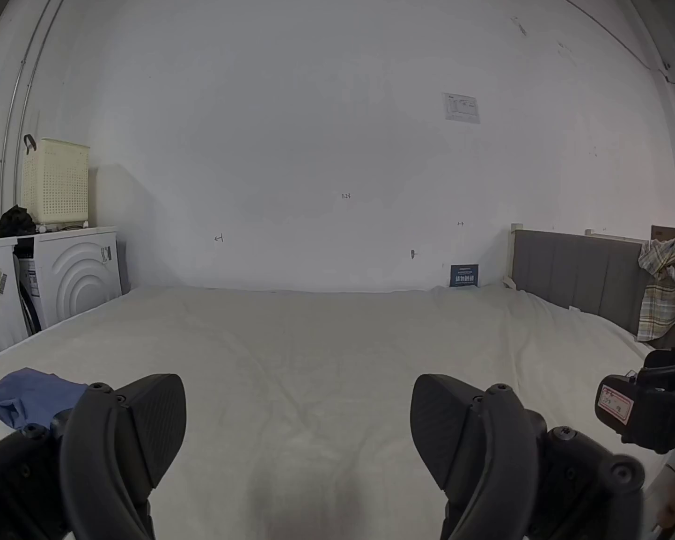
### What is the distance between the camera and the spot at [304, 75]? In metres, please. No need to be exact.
about 1.13 metres

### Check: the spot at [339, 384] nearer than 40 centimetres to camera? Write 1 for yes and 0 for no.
0

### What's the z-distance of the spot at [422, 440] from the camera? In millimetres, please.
about 91 millimetres

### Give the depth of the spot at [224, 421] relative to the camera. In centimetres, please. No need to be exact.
about 39 centimetres

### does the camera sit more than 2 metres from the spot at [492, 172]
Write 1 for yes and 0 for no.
0

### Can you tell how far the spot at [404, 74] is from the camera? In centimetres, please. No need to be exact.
about 116 centimetres

